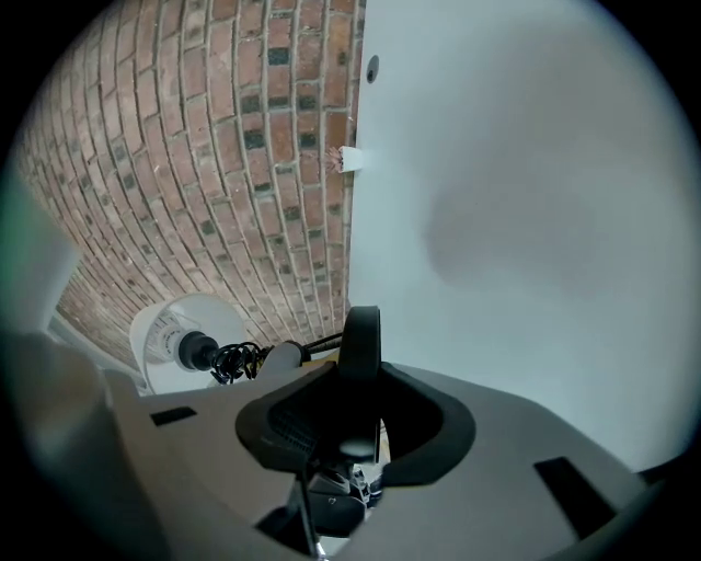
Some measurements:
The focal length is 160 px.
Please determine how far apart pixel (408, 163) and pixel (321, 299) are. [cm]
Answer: around 59.5 centimetres
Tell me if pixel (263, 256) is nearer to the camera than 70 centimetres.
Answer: yep
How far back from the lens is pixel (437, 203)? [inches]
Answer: around 7.1 inches
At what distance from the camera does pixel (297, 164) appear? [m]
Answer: around 0.331 metres
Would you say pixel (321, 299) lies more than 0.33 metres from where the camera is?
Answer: yep
